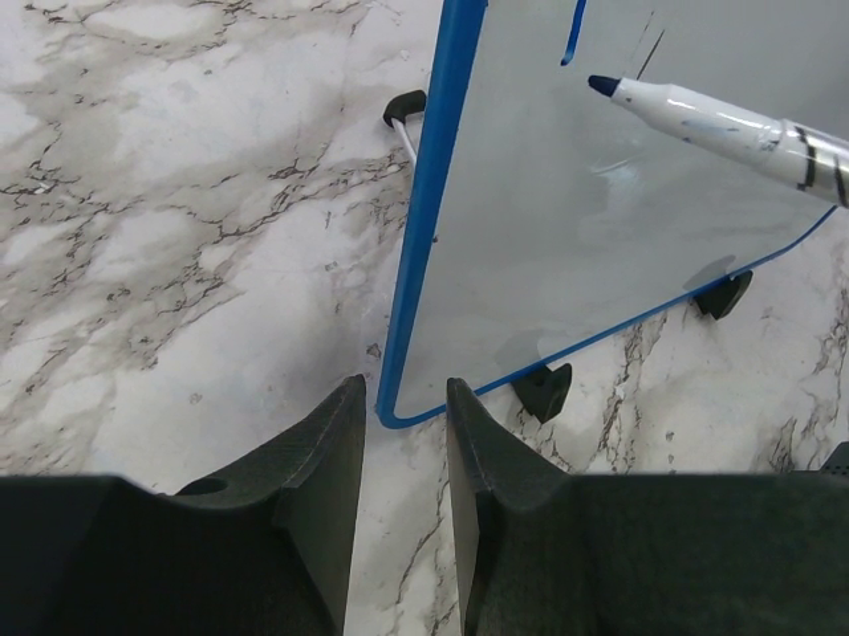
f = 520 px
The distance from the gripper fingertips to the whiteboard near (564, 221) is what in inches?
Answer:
The separation between the fingertips and the whiteboard measures 3 inches.
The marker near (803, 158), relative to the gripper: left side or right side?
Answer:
The lateral correction needed for the marker is to the right.
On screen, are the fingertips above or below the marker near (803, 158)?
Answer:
The fingertips appear below the marker near (803, 158) in the frame.
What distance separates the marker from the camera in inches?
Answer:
The marker is at a depth of 4 inches.
